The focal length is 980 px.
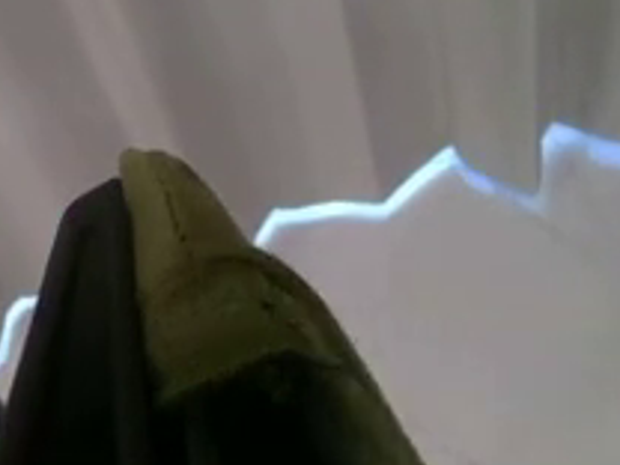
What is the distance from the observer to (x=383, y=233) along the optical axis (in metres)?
1.45

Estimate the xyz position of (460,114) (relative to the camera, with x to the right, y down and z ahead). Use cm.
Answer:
(19.2, -15.8, 140.1)

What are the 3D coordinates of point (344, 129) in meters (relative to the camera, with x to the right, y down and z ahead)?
(0.039, -0.136, 1.339)

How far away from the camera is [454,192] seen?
1.48m

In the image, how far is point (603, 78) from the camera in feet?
4.56

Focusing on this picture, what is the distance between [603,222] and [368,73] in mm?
393

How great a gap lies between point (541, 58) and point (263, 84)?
33.4 cm

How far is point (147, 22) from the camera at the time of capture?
3.514ft

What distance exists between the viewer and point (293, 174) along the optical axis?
4.616 feet

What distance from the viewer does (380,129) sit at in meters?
1.36

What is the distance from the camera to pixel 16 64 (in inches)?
42.52

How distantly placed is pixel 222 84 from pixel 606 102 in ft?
1.74

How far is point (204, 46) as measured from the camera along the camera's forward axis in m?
1.16

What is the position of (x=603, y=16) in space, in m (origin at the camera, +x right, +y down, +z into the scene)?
(0.341, -0.262, 1.299)

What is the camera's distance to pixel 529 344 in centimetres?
133.2
